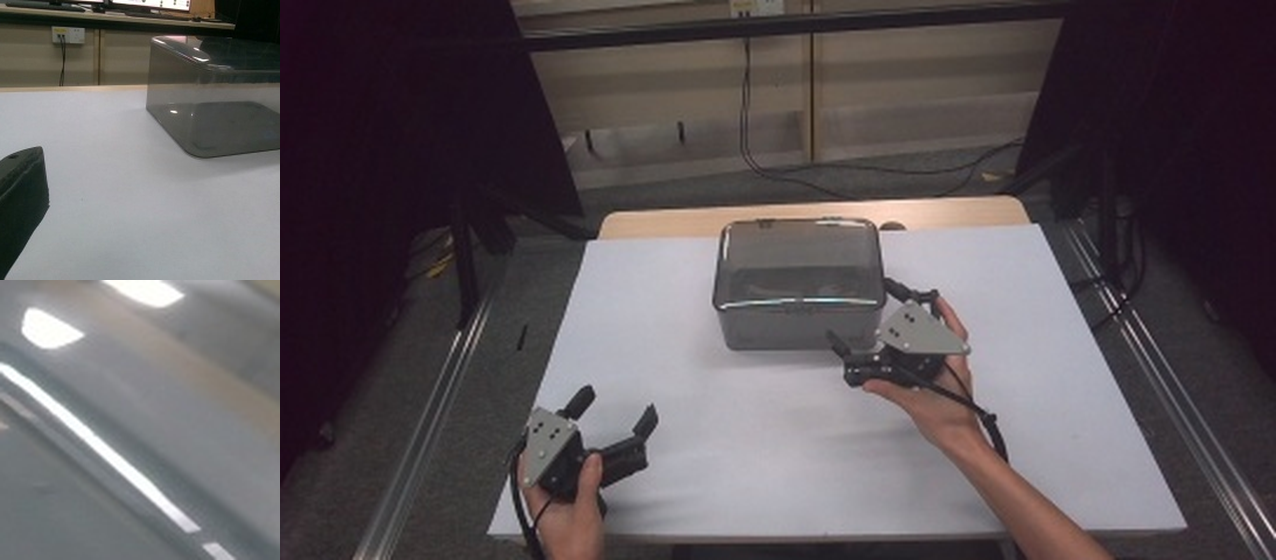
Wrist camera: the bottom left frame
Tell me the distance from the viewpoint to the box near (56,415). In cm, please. 14.9 cm.
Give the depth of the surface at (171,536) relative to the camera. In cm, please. 13.6 cm.
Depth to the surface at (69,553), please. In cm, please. 15.7 cm.
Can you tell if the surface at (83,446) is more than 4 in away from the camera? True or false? True.
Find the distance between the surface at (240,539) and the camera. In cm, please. 13.7 cm.
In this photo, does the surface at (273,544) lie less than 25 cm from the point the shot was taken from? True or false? True.
